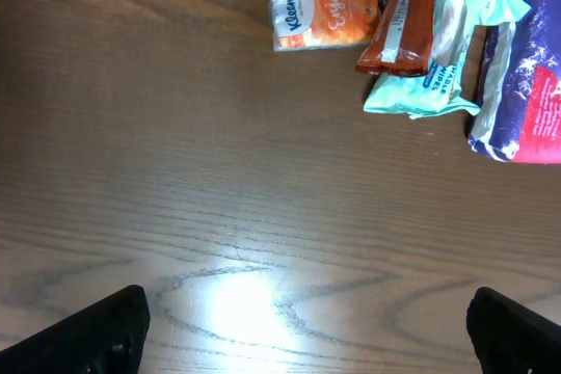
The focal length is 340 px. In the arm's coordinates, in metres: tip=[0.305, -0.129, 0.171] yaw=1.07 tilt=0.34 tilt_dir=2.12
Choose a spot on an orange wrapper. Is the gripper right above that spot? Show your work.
Orange wrapper: pixel (316, 24)
Where the gripper would land: (266, 192)
Gap right in the image ≈ 0.031 m
Gap up in the image ≈ 0.118 m
Image right, in the arm's axes = (cos(yaw), sin(yaw)) = (cos(1.07), sin(1.07)) = (0.480, 0.877)
Image up, in the arm's axes = (-sin(yaw), cos(yaw)) = (-0.877, 0.480)
Move = gap right × image right + gap up × image up = 0.031 × (0.480, 0.877) + 0.118 × (-0.877, 0.480) = (-0.089, 0.084) m
Target = tip + move = (0.305, -0.129) + (-0.089, 0.084) = (0.216, -0.045) m
Length of the move = √((-0.089)² + 0.084²) = 0.122 m
Lined up (within 0.02 m)? 0.122 ≥ 0.02, so no
